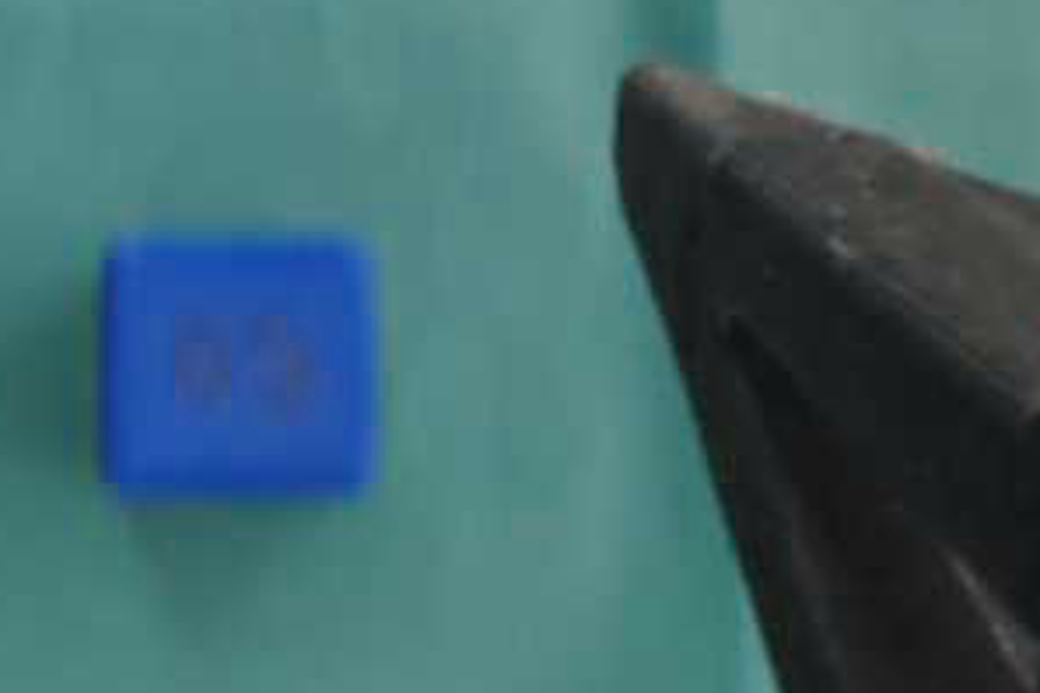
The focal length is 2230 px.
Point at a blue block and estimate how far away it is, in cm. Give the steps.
Location: (232, 369)
Edges: (103, 365), (379, 365)
Size in pixels = 379 - 103 = 276 px
True size ~ 4.0 cm
Depth = focal length * true size / size in pixels = 2230 * 4.0 / 276 = 32.3 cm
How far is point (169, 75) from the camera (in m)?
0.371
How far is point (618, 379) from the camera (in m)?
0.361
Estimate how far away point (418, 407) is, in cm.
36.0
